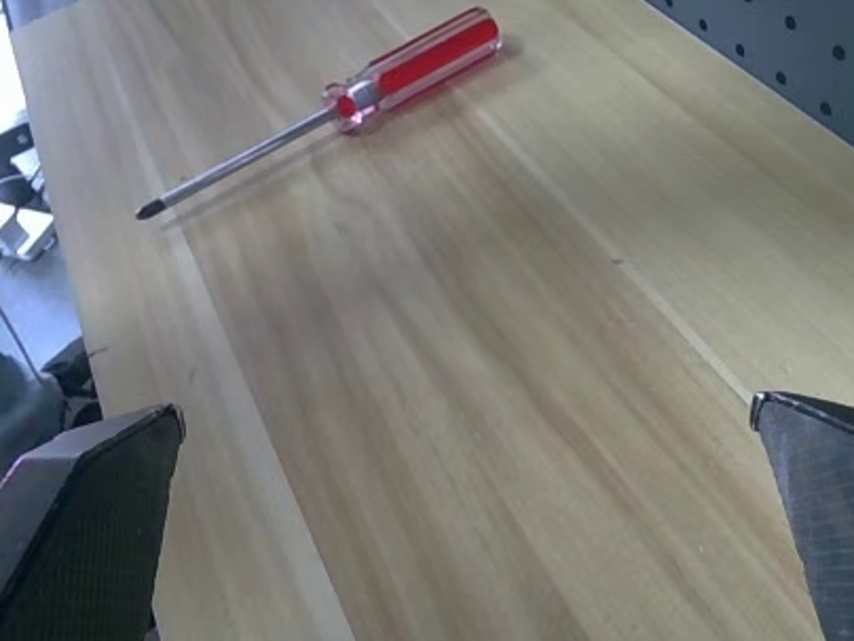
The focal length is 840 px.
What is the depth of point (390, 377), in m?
0.294
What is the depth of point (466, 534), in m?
0.253
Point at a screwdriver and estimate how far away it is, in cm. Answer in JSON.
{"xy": [463, 41], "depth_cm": 37.4}
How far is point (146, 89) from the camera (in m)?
0.444
